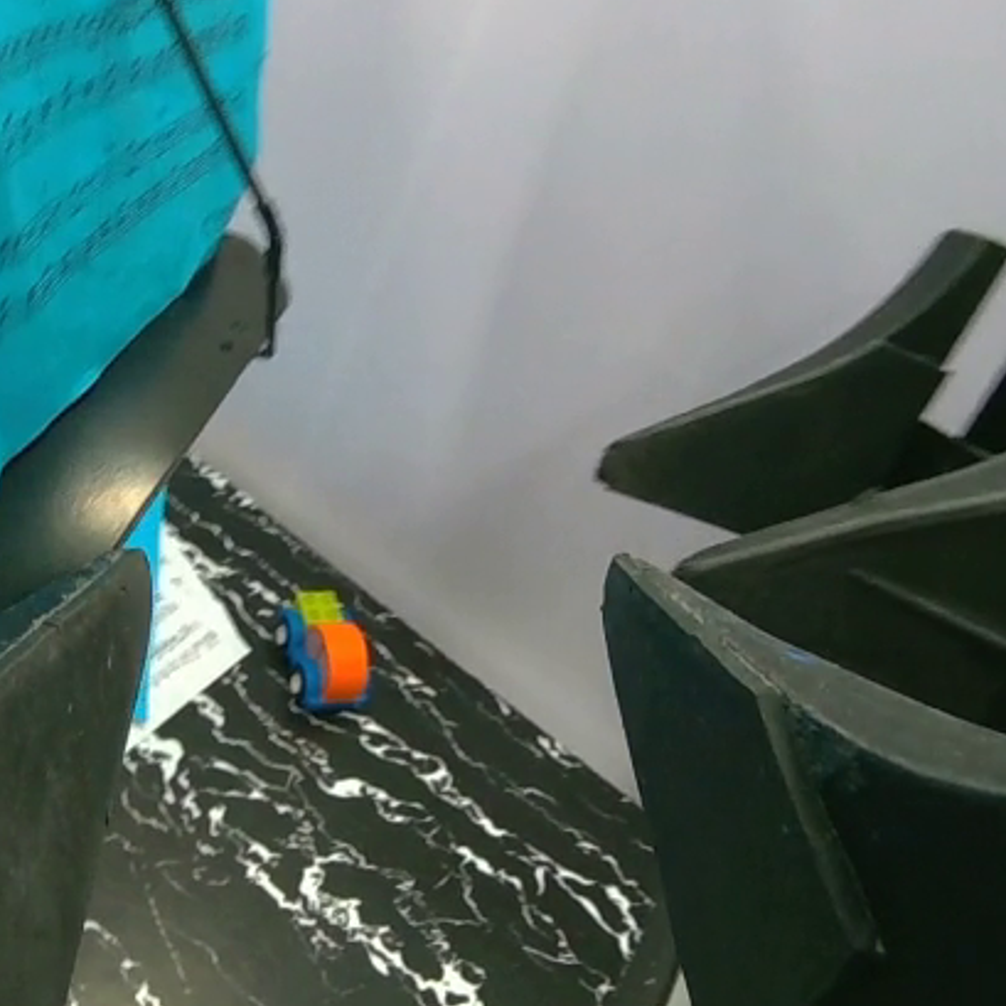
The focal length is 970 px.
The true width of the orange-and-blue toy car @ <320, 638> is 68 mm.
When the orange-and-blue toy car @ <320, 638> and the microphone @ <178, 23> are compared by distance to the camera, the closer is the microphone.
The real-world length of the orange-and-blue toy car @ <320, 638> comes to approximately 103 mm.
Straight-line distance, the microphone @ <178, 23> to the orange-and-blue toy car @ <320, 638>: 593 mm.
